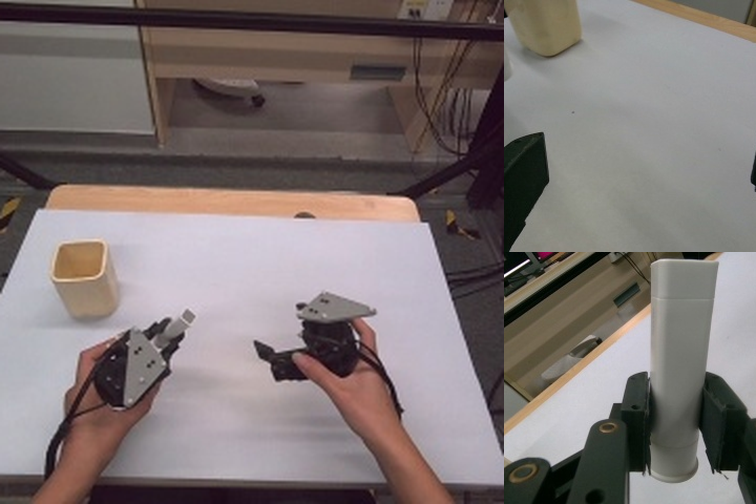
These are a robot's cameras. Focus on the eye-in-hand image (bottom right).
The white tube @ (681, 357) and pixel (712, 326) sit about 259 millimetres from each other.
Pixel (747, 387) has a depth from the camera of 210 millimetres.
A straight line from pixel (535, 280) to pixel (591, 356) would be 961 millimetres long.
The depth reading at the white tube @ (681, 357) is 83 millimetres.
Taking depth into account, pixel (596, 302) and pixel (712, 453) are 1448 millimetres apart.
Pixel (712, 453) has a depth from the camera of 80 millimetres.
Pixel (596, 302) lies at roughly 1422 millimetres from the camera.
